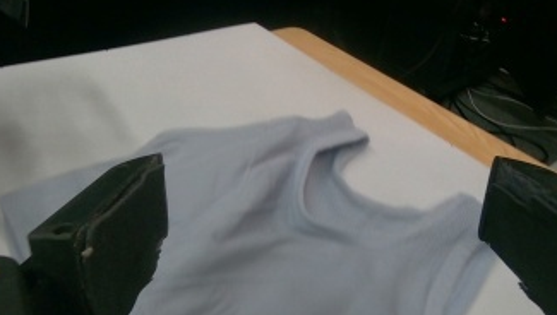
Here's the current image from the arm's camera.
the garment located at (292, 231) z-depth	0.272 m
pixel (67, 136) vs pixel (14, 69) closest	pixel (67, 136)
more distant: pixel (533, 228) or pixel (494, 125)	pixel (494, 125)
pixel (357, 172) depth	0.367 m
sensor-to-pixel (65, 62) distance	0.488 m
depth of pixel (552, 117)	1.746 m
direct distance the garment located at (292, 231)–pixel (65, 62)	0.401 m
